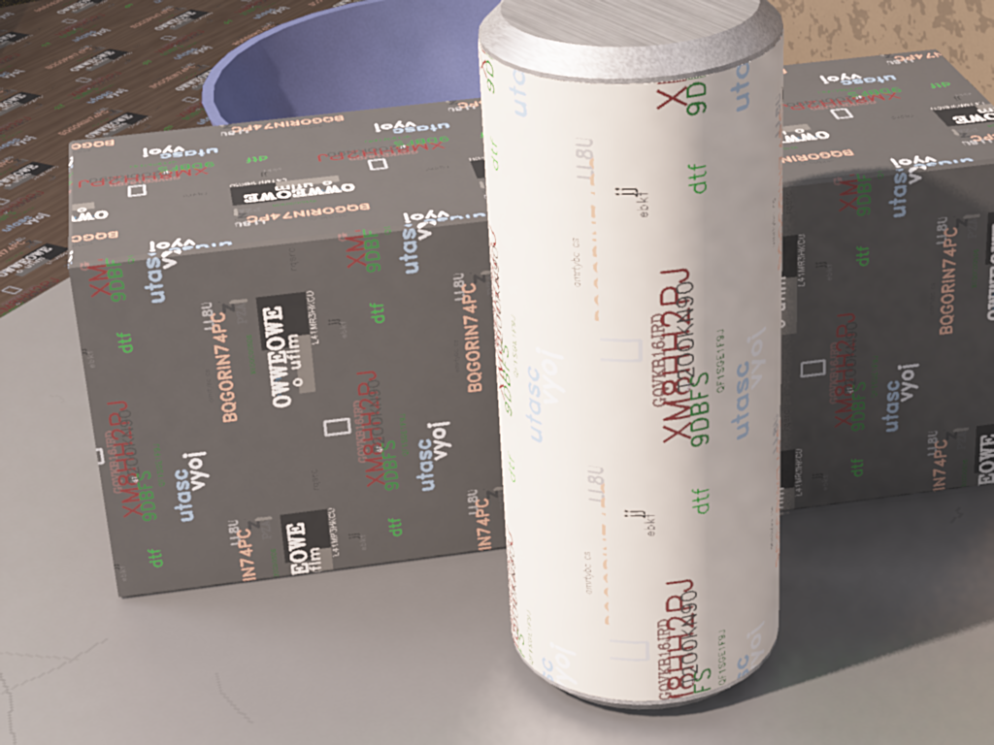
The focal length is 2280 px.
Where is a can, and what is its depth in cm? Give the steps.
Position in the image: (638, 337)
Edge pixels: (496, 354), (780, 354)
Size in the image = 780 - 496 = 284 px
Real size ≈ 5.2 cm
Depth = focal length * real size / size in the image = 2280 * 5.2 / 284 = 41.7 cm
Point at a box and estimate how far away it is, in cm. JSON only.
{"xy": [369, 328], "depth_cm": 46.2}
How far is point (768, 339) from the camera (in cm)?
41.1
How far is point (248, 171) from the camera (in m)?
0.483
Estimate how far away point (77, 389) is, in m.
0.568
